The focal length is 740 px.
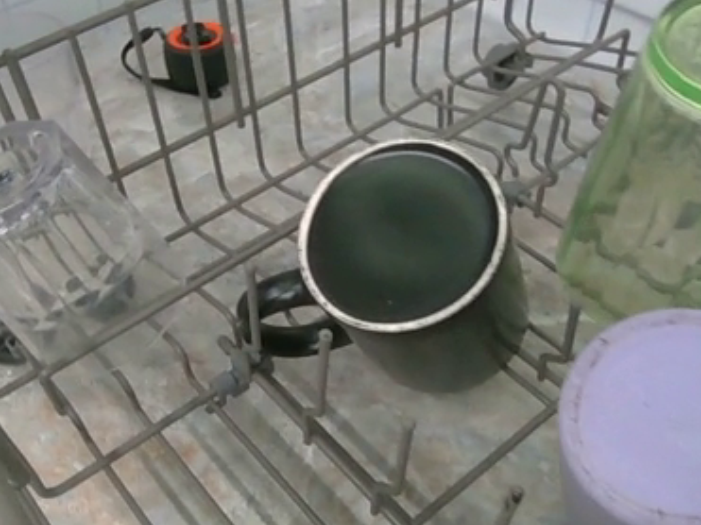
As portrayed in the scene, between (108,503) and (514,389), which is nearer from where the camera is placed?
(108,503)

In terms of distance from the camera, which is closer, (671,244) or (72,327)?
(671,244)

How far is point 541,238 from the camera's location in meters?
0.46

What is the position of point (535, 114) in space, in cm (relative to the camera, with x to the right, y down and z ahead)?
(11.4, -9.1, 47.5)

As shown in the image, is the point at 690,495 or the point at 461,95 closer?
the point at 690,495

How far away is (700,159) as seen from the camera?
0.903 ft

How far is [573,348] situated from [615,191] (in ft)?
0.36

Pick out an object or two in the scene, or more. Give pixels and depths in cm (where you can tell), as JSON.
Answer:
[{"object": "black mug", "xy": [414, 259], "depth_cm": 27.9}, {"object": "clear cup", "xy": [40, 221]}]

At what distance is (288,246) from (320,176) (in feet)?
0.23

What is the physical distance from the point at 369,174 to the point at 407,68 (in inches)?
12.70

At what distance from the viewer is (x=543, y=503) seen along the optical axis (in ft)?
1.10

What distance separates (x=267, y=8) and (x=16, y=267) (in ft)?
1.48

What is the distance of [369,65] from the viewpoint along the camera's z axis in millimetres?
607

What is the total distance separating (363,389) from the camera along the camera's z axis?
38.1 cm

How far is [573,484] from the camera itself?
0.665 feet

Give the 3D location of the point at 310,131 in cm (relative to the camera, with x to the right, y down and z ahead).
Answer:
(-2.9, -9.4, 54.5)

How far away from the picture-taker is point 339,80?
59.2cm

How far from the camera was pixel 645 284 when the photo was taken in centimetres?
33.3
